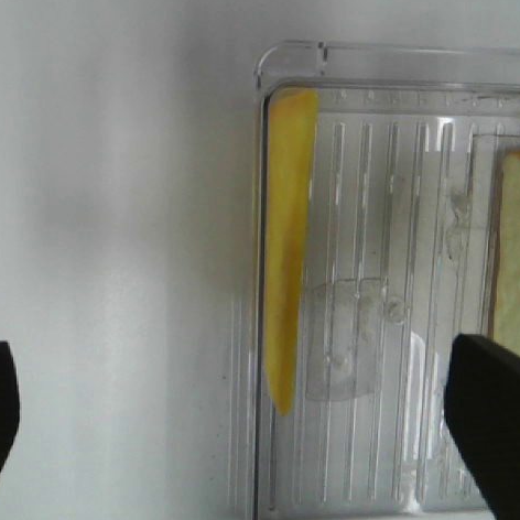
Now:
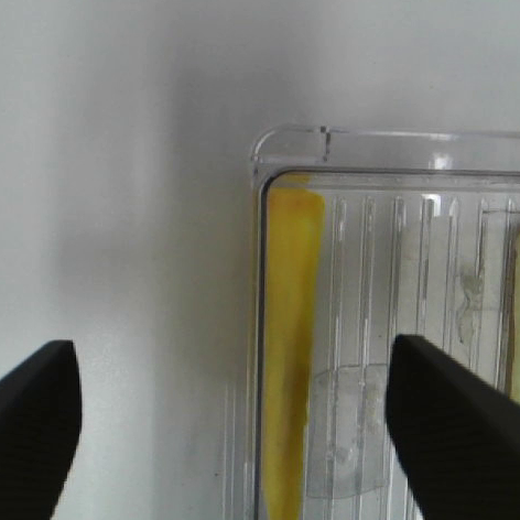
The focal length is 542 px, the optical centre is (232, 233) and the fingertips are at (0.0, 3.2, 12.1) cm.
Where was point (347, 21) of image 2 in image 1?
out of view
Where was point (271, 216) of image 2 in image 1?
[271, 118]
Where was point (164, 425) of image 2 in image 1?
[177, 332]
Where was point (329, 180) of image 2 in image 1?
[329, 102]
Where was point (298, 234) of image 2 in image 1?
[294, 131]
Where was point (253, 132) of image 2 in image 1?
[258, 52]
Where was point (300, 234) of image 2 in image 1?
[296, 131]
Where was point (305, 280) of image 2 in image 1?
[301, 176]
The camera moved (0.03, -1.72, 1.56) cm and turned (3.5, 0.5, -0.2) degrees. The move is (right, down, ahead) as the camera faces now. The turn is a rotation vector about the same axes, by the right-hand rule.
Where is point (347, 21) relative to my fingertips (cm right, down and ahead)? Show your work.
Same point in image 1: out of view, so can't triangulate
Depth ≈ 19.3 cm
Right of the camera = (x - centre x) * depth / focal length = (347 - 232) * 19.3 / 542 = 4.1 cm
Down from the camera = (y - centre y) * depth / focal length = (21 - 233) * 19.3 / 542 = -7.5 cm
Offset = (right, down, depth) - fingertips = (4.1, -7.5, 19.3) - (0.0, 3.2, 12.1) = (4.1, -10.7, 7.2) cm
Is that point where the fingertips would close? no
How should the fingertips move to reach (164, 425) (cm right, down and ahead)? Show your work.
Same point in image 1: (177, 332)
Lens distortion: small
Corrected for the turn = (177, 332) rotated by (-3.5, -0.5, 0.2) degrees = (171, 367)
Shift in y = 367 - 425 = -58 px
Pixels from centre = 367 - 233 = 134 px
Depth = (focal length * move down - pixels from centre * move ahead) / shift = (542 * (-1.72) - 134 * 1.56) / (-58) = (-932.24 - 209.04) / (-58) = -1141.28 / (-58) = 19.7 cm
Right of the camera = (x - centre x) * depth / focal length = (164 - 232) * 19.7 / 542 = -2.5 cm
Down from the camera = (y - centre y) * depth / focal length = (425 - 233) * 19.7 / 542 = 7.0 cm
Offset = (right, down, depth) - fingertips = (-2.5, 7.0, 19.7) - (0.0, 3.2, 12.1) = (-2.5, 3.8, 7.6) cm
Is that point where the fingertips would close? no
